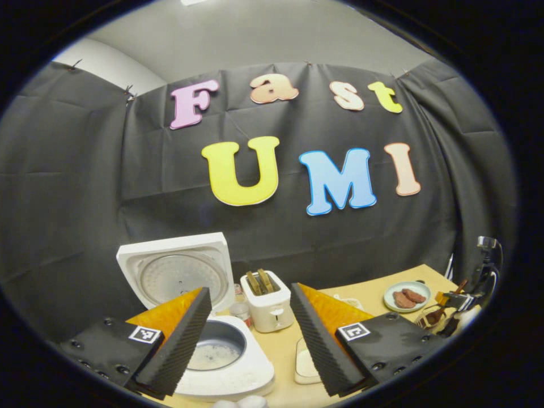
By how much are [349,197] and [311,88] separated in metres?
0.703

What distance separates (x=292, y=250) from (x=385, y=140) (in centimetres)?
78.9

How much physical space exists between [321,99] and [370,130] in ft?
1.030

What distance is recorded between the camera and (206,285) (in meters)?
0.377

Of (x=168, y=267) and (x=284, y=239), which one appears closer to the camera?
(x=168, y=267)

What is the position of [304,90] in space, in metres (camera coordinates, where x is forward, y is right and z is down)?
(0.806, 0.201, -0.702)

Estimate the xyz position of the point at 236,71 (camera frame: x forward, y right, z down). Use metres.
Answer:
(0.799, -0.175, -0.919)

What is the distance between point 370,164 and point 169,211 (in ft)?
3.277

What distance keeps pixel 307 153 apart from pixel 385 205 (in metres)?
0.457

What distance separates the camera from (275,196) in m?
0.779

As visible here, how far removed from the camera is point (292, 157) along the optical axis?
2.616 feet

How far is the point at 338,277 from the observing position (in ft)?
2.503

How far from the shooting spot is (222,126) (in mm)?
782

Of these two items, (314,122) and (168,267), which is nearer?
(168,267)

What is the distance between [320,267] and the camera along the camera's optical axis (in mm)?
769

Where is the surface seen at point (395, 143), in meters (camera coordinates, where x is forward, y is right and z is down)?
(0.747, 0.669, -0.361)

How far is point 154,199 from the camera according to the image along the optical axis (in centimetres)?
74.6

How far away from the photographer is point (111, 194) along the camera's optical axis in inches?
25.61

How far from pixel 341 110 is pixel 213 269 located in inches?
38.92

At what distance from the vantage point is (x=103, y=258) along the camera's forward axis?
531 millimetres

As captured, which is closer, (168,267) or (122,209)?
(168,267)
